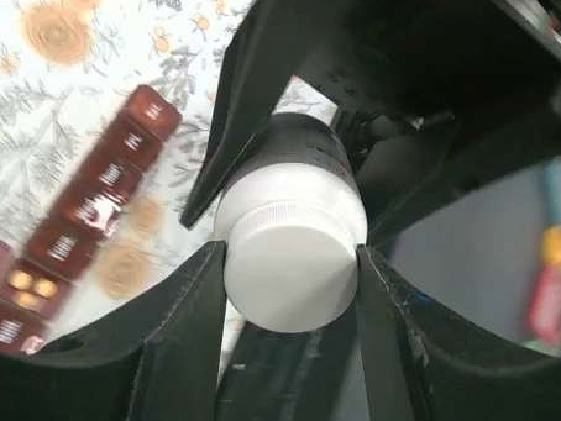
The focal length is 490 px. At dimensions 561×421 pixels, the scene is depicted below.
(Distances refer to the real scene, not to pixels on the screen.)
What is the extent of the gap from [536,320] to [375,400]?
2.231ft

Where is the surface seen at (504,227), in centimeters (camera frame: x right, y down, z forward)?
(32.3, 2.5, 68.7)

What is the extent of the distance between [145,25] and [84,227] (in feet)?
0.561

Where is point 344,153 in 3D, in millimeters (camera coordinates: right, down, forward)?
(25, -22, 186)

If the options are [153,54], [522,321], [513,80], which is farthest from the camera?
[522,321]

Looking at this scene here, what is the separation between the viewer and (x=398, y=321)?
0.086 metres

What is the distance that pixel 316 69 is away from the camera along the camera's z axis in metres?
0.191

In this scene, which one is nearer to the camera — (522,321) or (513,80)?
(513,80)

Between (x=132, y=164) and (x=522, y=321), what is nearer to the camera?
(x=132, y=164)

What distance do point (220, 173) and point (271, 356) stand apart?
286mm

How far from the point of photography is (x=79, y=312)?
12.84 inches

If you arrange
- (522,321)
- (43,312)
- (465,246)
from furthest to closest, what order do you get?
(522,321), (465,246), (43,312)

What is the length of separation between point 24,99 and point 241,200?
24.3 centimetres

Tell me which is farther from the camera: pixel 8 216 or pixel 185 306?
pixel 8 216

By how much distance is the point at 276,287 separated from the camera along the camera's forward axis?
0.456ft

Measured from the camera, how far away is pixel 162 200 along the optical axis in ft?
1.218

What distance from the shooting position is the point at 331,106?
0.495m

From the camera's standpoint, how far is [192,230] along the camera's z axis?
384 mm

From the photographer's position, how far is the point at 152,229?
364 mm

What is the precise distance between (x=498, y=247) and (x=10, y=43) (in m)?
0.620

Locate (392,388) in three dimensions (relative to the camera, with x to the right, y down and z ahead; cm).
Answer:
(2.1, 3.3, 9.1)

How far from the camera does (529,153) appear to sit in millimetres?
142
